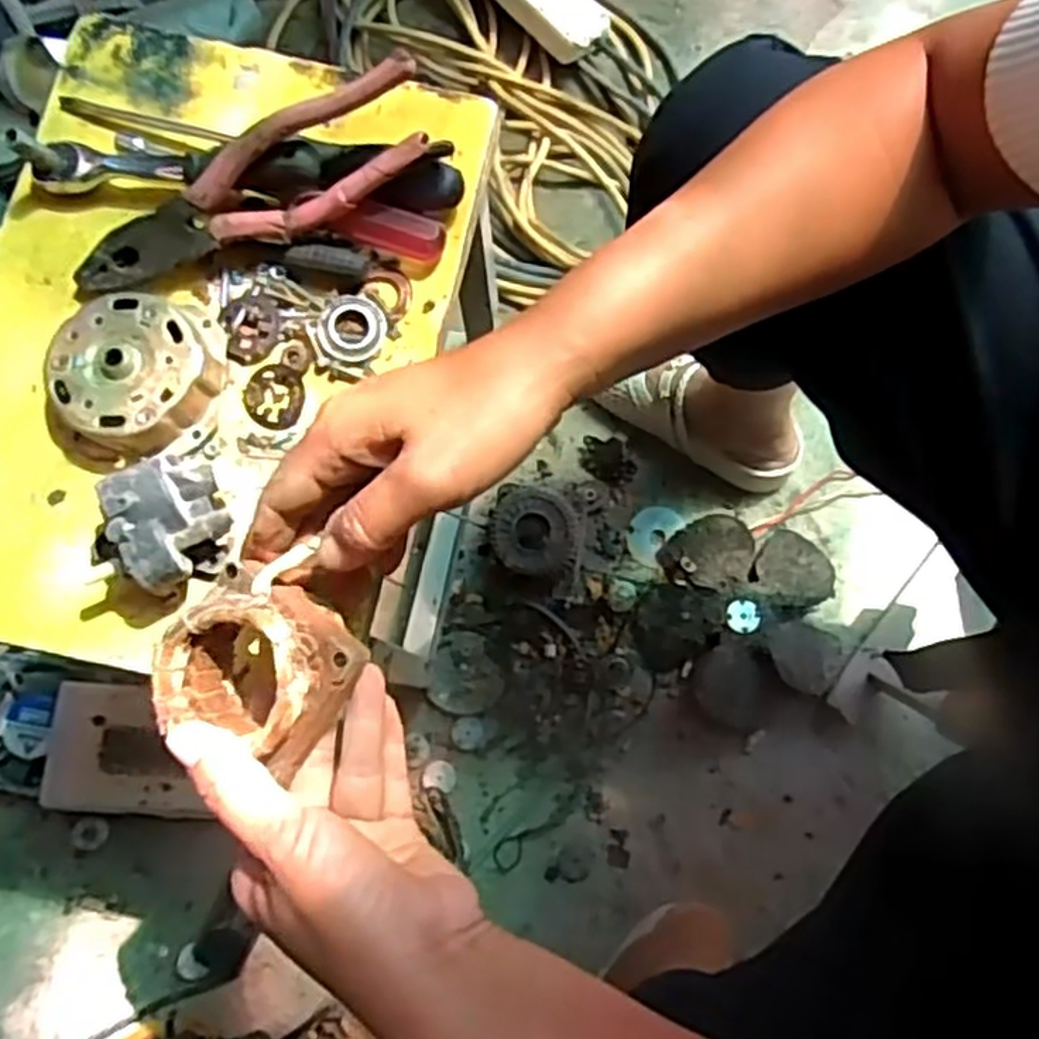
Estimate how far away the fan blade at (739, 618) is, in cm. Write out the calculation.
Opposite edges: (809, 538), (704, 720)
Real size parallel to the image plane ≈ 19.8 cm
Size in the image = √((809 - 704)² + (720 - 538)²) = 210 px
Focal length ≈ 900 px
Depth = focal length × real size / size in the image = 900 × 19.8 / 210 = 84.9 cm
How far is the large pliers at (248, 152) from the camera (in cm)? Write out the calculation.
Opposite edges: (93, 291), (421, 132)
Real size parallel to the image plane ≈ 17.9 cm
Size in the image = √((421 - 93)² + (291 - 132)²) = 365 px
Depth = focal length × real size / size in the image = 900 × 17.9 / 365 = 44.1 cm
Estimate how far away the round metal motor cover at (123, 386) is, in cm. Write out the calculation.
Opposite edges: (42, 375), (227, 375)
Real size parallel to the image plane ≈ 9.0 cm
Size in the image = 227 - 42 = 185 px
Depth = focal length × real size / size in the image = 900 × 9.0 / 185 = 43.8 cm
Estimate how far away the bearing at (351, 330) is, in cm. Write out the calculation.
Opposite edges: (313, 330), (389, 330)
Real size parallel to the image plane ≈ 3.9 cm
Size in the image = 389 - 313 = 76 px
Depth = focal length × real size / size in the image = 900 × 3.9 / 76 = 46.2 cm
